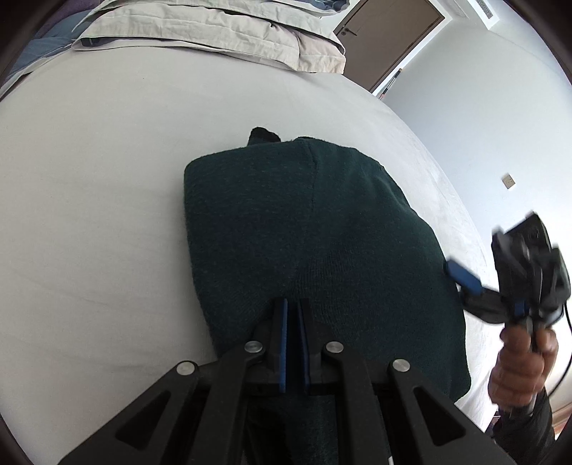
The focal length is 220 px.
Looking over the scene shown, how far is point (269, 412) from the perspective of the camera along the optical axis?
82 mm

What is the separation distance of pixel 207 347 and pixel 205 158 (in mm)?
122

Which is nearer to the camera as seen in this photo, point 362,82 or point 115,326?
point 115,326

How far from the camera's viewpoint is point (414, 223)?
0.581 feet

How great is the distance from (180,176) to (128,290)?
9.1 centimetres

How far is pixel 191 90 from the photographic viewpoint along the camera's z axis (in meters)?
0.213

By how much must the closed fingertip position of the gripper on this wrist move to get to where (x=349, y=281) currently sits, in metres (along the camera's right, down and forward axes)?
(0.039, -0.013, 0.002)

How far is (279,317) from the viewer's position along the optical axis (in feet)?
0.311

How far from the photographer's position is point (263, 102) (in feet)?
0.892

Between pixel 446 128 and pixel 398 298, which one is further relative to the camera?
pixel 446 128

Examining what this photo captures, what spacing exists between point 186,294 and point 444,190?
0.815 metres

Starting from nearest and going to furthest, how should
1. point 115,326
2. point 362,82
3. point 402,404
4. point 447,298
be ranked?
1. point 402,404
2. point 115,326
3. point 447,298
4. point 362,82

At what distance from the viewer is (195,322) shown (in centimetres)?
10.3

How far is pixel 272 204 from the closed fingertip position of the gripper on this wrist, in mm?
61

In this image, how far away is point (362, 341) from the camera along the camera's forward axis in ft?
0.383

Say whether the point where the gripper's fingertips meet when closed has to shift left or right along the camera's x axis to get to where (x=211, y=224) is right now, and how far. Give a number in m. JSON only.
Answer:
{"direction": "left", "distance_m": 0.042}

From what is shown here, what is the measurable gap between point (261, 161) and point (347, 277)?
0.099m

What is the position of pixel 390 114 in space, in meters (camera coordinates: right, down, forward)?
(0.540, -0.678, 0.904)

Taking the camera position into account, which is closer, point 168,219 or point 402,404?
point 402,404

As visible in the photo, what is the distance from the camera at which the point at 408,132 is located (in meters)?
0.887

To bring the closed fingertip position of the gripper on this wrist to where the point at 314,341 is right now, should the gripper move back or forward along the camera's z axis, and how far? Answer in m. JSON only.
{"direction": "back", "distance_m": 0.049}

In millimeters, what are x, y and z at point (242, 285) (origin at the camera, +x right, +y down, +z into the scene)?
(-22, 20, 110)

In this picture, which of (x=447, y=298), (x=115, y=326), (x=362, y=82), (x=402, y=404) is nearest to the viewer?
(x=402, y=404)

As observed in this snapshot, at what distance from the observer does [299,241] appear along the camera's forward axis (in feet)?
0.430

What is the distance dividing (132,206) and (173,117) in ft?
0.393

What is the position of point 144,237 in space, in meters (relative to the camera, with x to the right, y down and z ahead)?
(-0.083, -0.005, 0.111)

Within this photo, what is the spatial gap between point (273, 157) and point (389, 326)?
14.3cm
